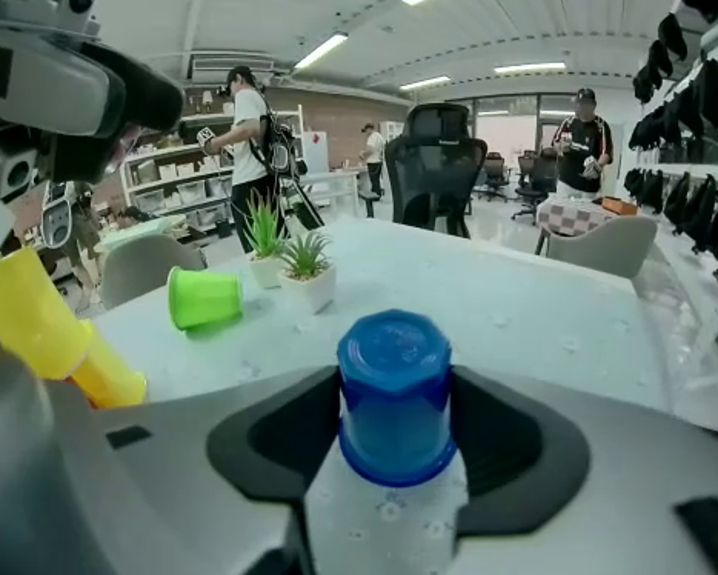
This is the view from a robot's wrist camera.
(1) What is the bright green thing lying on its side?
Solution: A cup
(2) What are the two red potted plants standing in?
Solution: The two plants are green, not red, and they stand in white pots.
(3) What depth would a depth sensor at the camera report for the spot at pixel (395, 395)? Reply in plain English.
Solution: Seen from the camera, the spot at pixel (395, 395) lies at a depth of 79 mm.
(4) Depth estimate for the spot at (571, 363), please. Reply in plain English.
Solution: The distance from the camera to the spot at (571, 363) is 153 mm.
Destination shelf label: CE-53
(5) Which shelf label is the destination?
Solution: CE-53
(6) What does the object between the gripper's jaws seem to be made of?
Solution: It seems to be made of plastic.
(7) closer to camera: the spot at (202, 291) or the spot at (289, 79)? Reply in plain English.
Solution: Between the spot at (202, 291) and the spot at (289, 79), the one more in the foreground is the spot at (202, 291).
